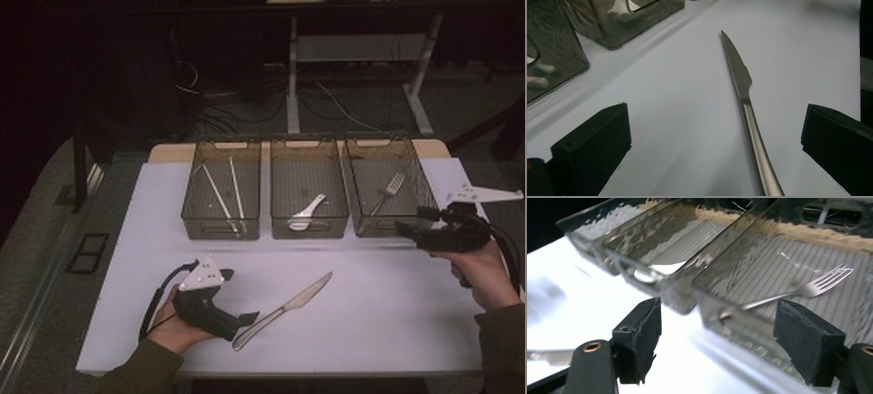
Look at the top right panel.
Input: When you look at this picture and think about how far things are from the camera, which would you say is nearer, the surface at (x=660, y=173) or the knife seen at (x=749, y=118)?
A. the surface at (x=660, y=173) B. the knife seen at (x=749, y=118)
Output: A.
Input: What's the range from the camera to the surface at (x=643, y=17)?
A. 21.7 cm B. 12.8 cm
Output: A.
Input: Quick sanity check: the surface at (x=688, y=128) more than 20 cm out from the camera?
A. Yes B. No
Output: B.
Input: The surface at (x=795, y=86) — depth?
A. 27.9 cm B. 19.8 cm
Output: B.
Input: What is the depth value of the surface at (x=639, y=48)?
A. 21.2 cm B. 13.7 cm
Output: A.
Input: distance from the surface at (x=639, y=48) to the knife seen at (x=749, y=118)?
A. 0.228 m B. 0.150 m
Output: B.
